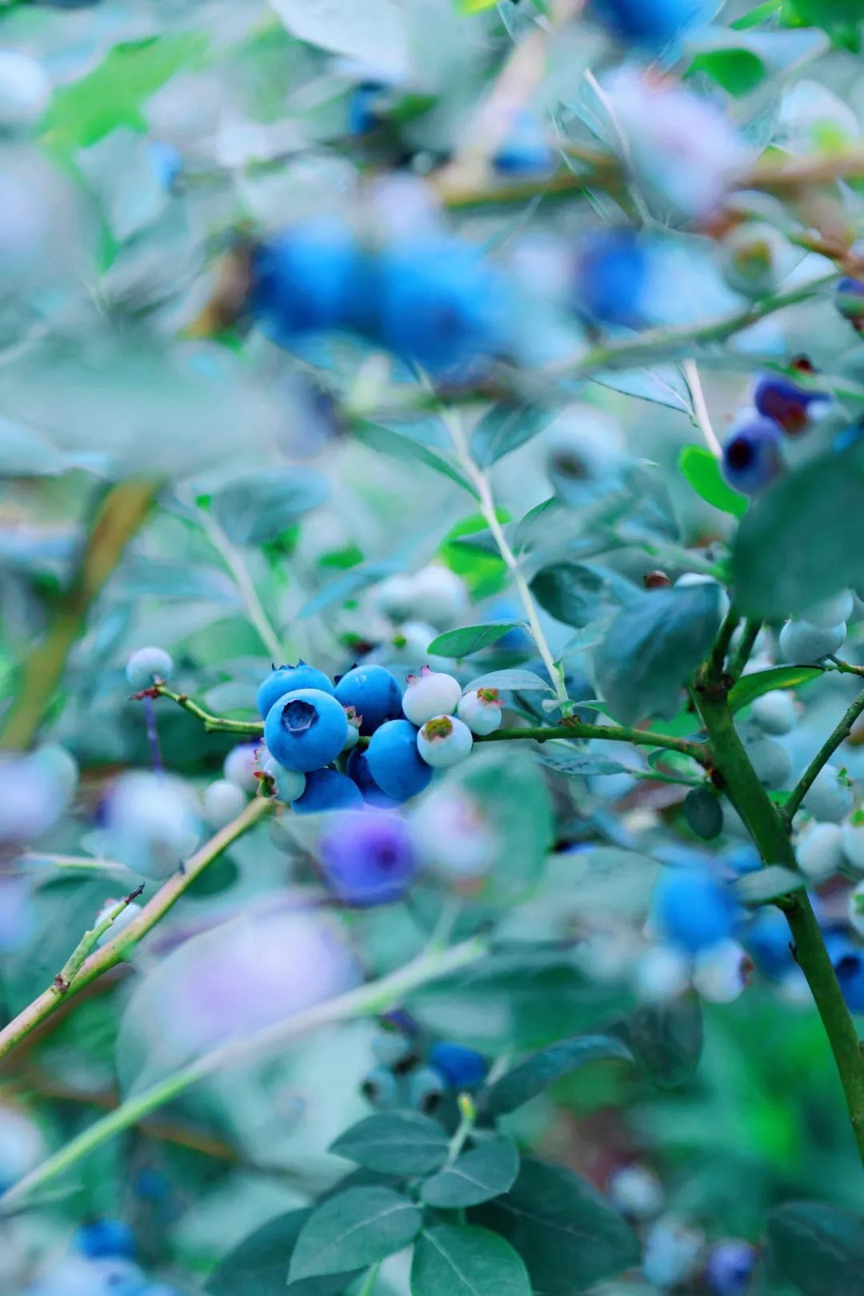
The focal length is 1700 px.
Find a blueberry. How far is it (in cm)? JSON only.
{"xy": [442, 305], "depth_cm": 20.0}
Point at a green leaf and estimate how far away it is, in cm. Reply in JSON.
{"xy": [550, 1070], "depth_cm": 31.4}
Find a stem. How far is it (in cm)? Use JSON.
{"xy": [504, 550], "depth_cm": 28.3}
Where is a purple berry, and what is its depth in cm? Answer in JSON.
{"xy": [368, 858], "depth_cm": 23.1}
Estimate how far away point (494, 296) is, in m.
0.204
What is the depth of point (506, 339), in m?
0.206
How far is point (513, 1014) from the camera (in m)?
0.222
